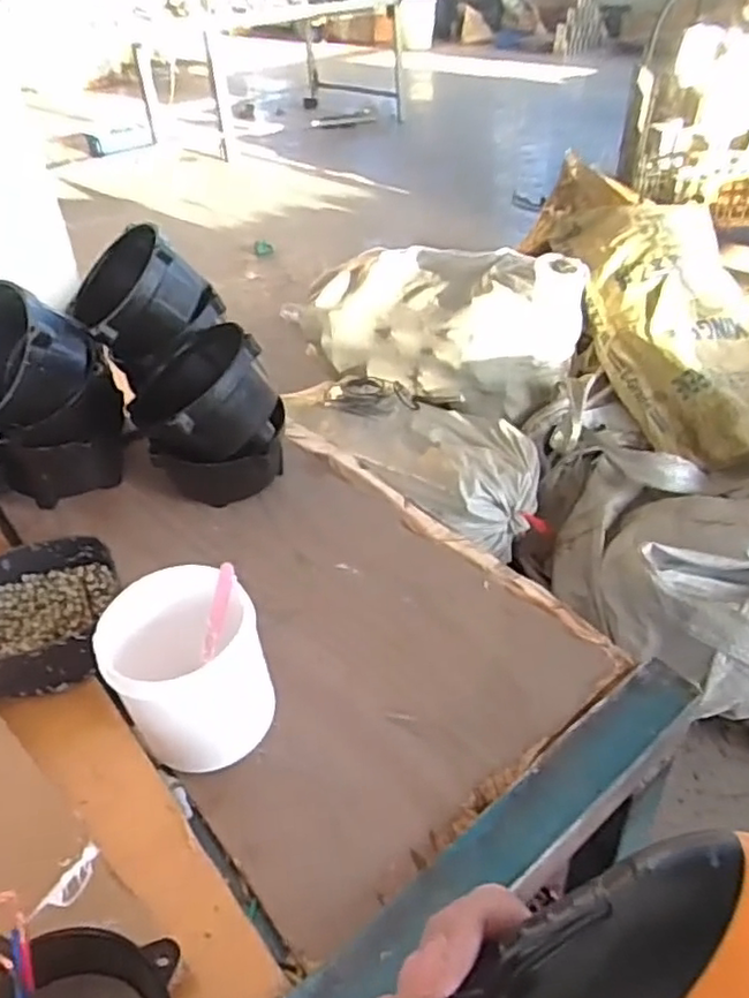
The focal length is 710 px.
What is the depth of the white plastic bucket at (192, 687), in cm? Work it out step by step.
Opposite edges: (183, 564), (184, 774)
Actual size: about 13.7 cm
Apparent size = sqrt((184 - 183)^2 + (774 - 564)^2) = 210 px
Distance = focal length * actual size / apparent size = 710 * 13.7 / 210 = 46.3 cm
